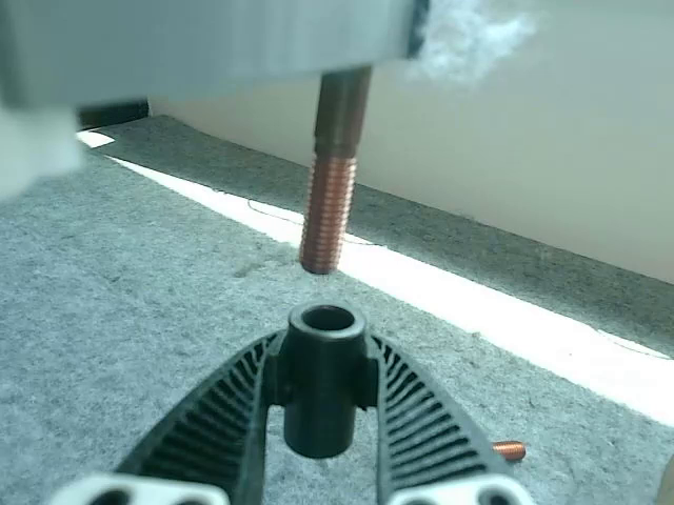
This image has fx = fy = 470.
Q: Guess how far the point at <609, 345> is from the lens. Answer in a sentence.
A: The point at <609, 345> has a depth from the camera of 34.4cm.
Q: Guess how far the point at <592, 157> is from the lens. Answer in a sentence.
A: The point at <592, 157> has a depth from the camera of 41.9cm.
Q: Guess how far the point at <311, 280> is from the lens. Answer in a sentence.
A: The point at <311, 280> has a depth from the camera of 38.8cm.
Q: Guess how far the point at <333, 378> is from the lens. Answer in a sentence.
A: The point at <333, 378> has a depth from the camera of 11.6cm.
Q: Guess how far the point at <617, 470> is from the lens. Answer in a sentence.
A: The point at <617, 470> has a depth from the camera of 25.4cm.
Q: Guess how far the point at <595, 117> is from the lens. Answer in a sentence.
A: The point at <595, 117> has a depth from the camera of 40.5cm.
